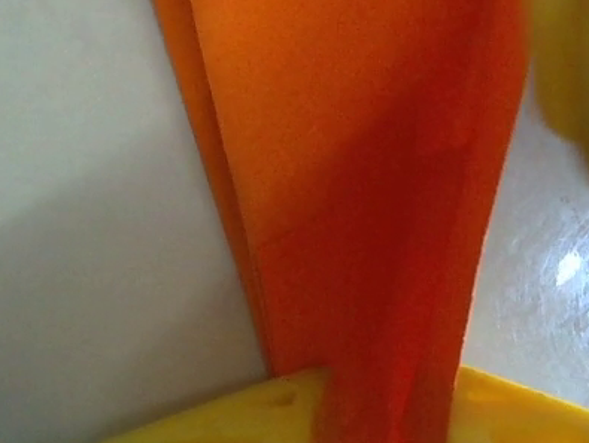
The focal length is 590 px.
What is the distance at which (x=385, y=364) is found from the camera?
3.84 inches

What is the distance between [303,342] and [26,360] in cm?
3.7

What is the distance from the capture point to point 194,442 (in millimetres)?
75

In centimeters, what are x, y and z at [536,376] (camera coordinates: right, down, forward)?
(5.5, 3.6, 13.2)

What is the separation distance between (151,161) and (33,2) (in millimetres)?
22

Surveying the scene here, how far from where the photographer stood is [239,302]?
0.283ft

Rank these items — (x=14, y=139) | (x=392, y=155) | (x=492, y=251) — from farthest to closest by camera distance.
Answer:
(x=492, y=251) > (x=392, y=155) > (x=14, y=139)

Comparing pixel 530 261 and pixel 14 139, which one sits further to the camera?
pixel 530 261

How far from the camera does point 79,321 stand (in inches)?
2.97

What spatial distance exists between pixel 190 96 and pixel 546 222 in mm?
84

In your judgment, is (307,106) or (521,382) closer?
(307,106)

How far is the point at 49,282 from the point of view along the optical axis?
7.3cm

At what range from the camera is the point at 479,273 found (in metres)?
0.114

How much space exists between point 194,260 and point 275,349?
0.019m

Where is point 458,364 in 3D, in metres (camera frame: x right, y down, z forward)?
(0.024, 0.021, 0.086)

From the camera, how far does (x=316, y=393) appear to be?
0.272 feet

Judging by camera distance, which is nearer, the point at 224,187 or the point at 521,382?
the point at 224,187

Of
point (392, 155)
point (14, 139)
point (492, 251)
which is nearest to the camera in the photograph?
point (14, 139)

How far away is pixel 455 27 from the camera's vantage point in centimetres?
8.9

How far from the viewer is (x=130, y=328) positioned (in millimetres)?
79

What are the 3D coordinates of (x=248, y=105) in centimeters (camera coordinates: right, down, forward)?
(-0.6, -1.6, 7.9)
